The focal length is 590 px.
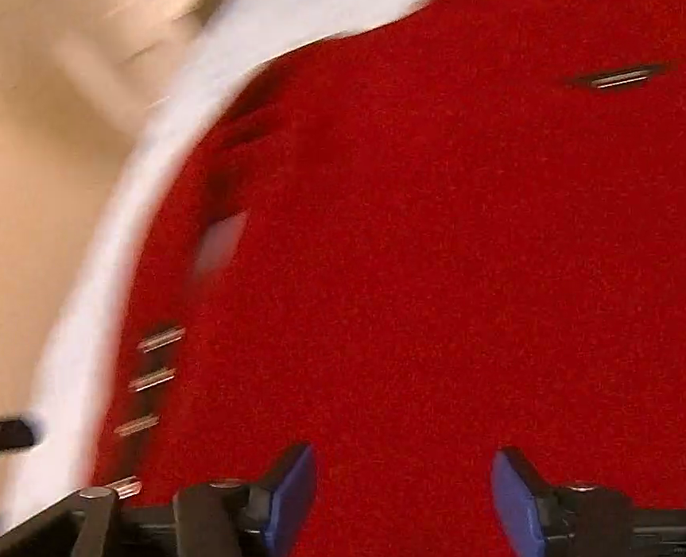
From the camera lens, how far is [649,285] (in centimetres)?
25.9

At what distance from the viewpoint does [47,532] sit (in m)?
0.080

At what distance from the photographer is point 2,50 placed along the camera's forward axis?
3.121ft

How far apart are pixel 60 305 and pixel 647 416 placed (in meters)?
1.030

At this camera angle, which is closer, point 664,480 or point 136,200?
point 664,480

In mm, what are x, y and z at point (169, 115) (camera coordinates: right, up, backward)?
(-241, 225, -782)

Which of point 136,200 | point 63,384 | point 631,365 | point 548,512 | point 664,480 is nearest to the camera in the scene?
point 548,512

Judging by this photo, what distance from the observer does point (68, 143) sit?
1087mm

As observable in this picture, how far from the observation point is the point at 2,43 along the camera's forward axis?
3.123 feet

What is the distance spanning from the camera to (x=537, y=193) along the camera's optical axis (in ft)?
1.071

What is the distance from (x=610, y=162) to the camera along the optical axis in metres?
0.315

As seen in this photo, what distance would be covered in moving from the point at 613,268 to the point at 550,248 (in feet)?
0.122

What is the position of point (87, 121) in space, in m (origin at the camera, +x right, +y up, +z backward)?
(-0.532, 0.329, -1.133)

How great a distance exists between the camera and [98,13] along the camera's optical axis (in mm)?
969

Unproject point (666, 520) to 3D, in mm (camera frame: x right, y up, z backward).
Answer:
(50, -37, -78)

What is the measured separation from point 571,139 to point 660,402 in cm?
17.9

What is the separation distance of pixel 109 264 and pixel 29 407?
0.484m

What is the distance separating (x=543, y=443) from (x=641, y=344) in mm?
64

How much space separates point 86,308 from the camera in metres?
0.583

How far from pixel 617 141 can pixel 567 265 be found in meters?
0.096

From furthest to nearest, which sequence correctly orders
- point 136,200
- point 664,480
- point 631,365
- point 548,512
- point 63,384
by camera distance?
1. point 136,200
2. point 63,384
3. point 631,365
4. point 664,480
5. point 548,512

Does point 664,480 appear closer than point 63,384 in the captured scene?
Yes

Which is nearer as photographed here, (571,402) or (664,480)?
(664,480)
